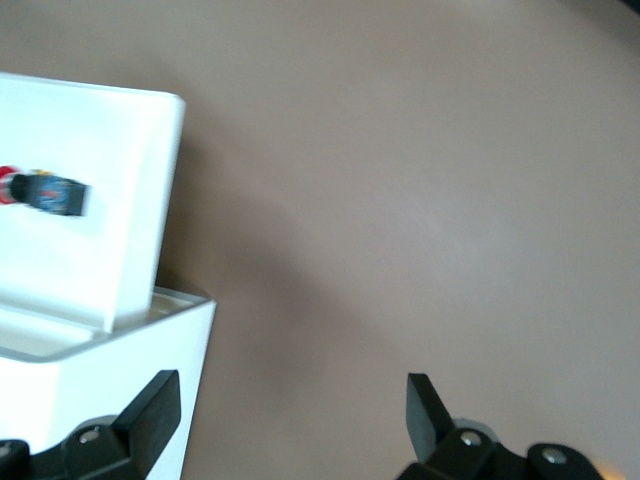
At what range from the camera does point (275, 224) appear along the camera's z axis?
508mm

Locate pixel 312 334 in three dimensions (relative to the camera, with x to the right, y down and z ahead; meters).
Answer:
(-0.013, 0.121, 0.505)

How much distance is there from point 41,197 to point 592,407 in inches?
25.34

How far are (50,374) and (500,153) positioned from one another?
50.4cm

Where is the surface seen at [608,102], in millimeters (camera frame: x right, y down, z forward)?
(337, -164, 452)

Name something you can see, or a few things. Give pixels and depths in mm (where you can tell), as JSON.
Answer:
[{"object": "drawer wall", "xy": [165, 200]}, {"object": "button", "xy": [45, 191], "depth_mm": 361}]

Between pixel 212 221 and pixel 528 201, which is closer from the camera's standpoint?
pixel 528 201

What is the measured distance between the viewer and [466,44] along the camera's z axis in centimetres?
47.3

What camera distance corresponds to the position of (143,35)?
529 mm

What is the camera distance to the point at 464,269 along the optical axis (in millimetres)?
478

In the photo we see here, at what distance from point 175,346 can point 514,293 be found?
0.41 m

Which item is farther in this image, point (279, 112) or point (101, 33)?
point (101, 33)

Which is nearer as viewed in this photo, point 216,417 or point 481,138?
point 481,138

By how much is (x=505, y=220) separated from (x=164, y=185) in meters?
0.39

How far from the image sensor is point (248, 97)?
511 mm

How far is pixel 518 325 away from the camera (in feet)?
1.54

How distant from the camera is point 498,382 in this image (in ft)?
1.55

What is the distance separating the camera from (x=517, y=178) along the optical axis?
18.41 inches
